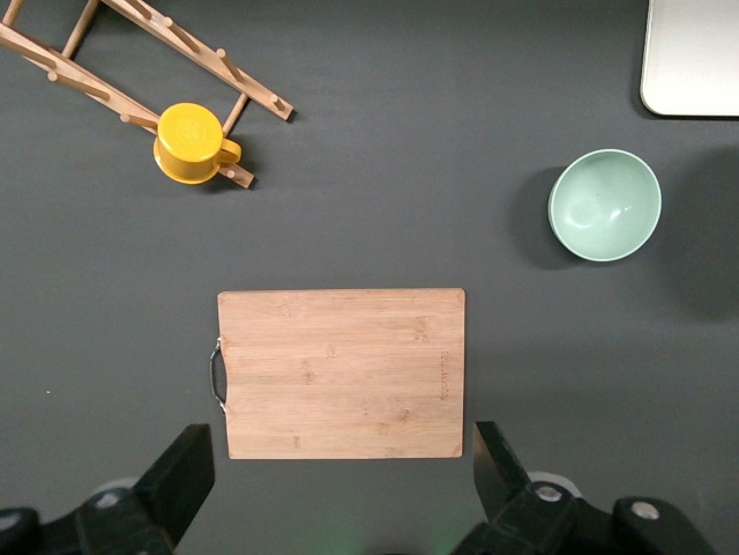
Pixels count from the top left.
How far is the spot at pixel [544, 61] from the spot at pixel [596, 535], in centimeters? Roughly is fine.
61 centimeters
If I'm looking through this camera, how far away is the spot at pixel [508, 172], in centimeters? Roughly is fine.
59 centimeters
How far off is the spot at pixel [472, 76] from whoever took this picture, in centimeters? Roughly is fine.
57 centimeters
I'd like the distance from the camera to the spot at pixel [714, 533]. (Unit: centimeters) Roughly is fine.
65 centimeters
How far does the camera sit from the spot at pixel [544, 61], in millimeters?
572 millimeters
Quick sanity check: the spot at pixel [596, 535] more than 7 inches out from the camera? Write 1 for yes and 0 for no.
0
